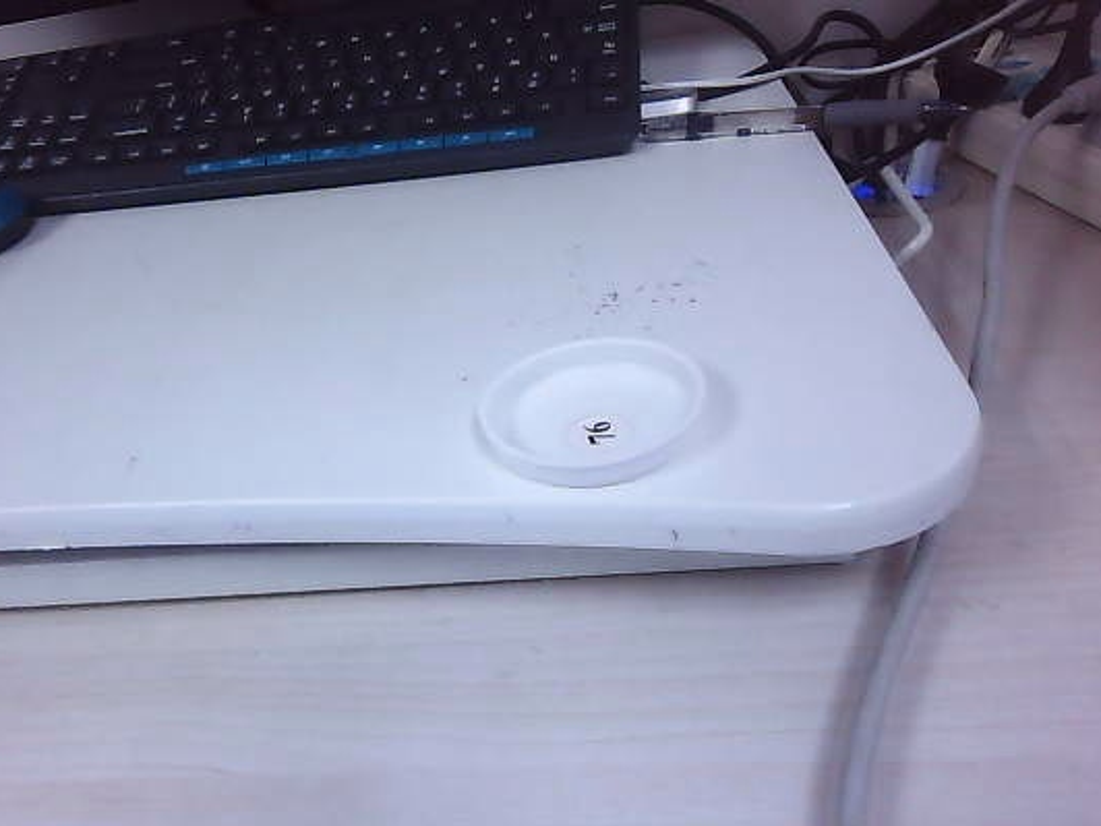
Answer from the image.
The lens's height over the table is 23 cm.
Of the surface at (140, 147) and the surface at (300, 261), the surface at (300, 261) is lower.
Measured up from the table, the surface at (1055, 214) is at 0 cm.
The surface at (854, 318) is 6 cm above the table.
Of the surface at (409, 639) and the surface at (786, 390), the surface at (409, 639) is lower.
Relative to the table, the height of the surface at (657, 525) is 5 cm.
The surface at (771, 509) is 6 cm above the table.
